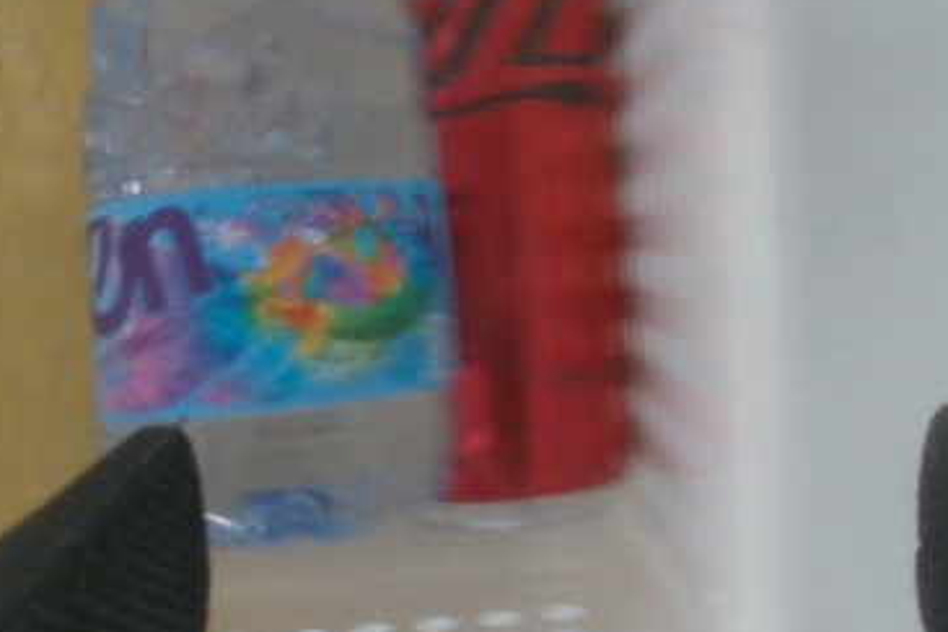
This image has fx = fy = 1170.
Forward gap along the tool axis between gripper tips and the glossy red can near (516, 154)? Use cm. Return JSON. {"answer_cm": 14.2}
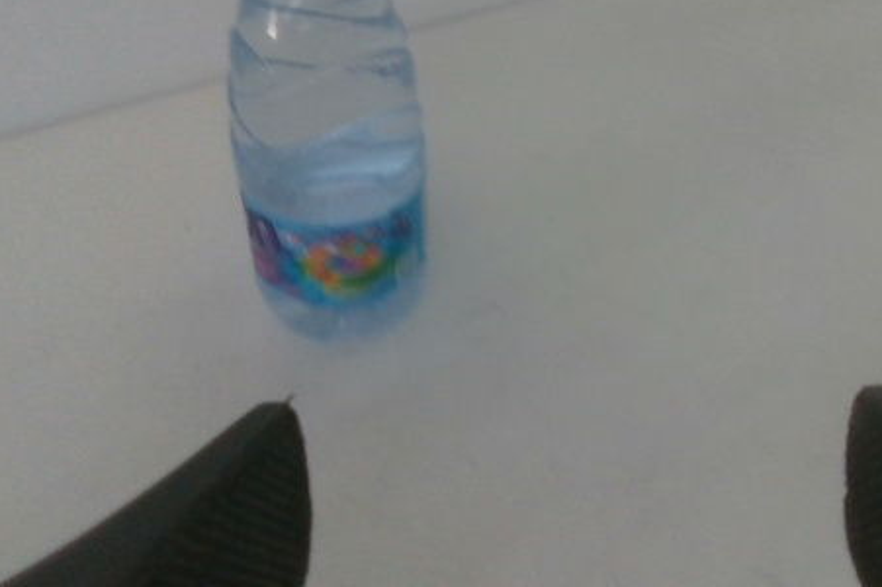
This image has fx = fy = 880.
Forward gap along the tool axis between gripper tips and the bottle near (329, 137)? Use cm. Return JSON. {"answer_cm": 17.0}
